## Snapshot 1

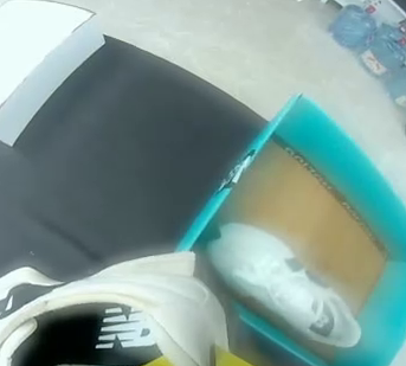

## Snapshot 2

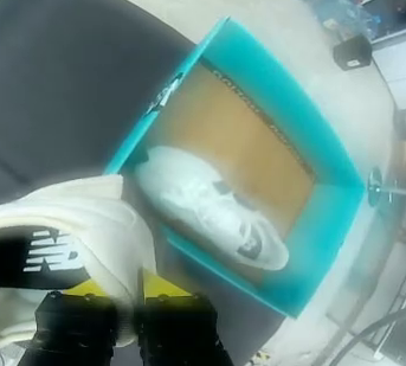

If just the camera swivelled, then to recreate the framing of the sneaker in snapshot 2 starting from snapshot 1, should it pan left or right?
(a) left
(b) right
b
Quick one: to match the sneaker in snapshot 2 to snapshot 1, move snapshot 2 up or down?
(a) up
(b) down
b
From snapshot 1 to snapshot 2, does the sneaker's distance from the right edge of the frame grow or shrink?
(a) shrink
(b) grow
b
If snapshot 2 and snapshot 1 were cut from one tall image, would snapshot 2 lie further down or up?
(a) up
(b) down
b
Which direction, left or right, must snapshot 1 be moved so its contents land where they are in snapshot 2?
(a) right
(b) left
b
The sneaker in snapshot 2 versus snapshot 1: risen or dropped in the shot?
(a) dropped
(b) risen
b
